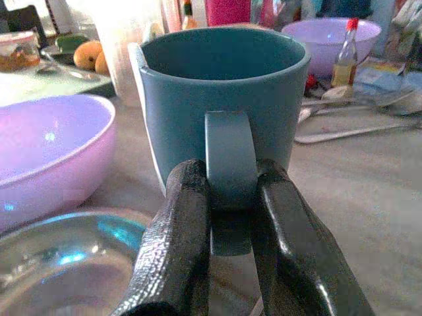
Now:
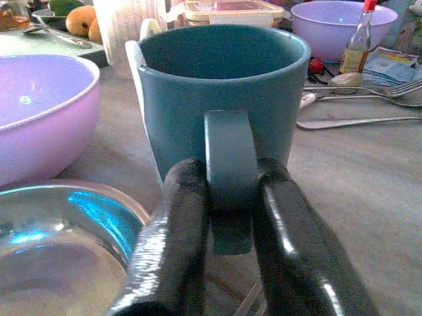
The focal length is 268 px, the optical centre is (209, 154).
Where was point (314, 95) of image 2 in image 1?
[308, 110]
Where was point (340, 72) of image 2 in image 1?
[332, 86]
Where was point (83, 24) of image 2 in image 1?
[90, 58]
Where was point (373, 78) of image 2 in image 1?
[364, 89]
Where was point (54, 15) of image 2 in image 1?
[61, 51]
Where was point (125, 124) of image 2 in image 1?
[137, 151]
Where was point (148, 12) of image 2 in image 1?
hidden
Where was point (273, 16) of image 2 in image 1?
hidden
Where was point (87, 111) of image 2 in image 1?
[107, 145]
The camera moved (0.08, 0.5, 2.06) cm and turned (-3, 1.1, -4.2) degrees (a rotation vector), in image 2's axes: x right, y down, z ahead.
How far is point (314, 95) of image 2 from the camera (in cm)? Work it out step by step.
In image 1: (308, 110)
Lens distortion: small
Without the rotation = (308, 110) rotated by (3, -1.1, 4.2) degrees = (307, 103)
Shift in y = 103 − 95 = 8 px, too small to triangulate
Depth ≈ 26.6 cm
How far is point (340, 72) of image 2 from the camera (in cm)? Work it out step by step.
In image 1: (332, 86)
Lens distortion: small
Without the rotation = (332, 86) rotated by (3, -1.1, 4.2) degrees = (333, 81)
Shift in y = 81 − 72 = 9 px, too small to triangulate
Depth ≈ 31.5 cm
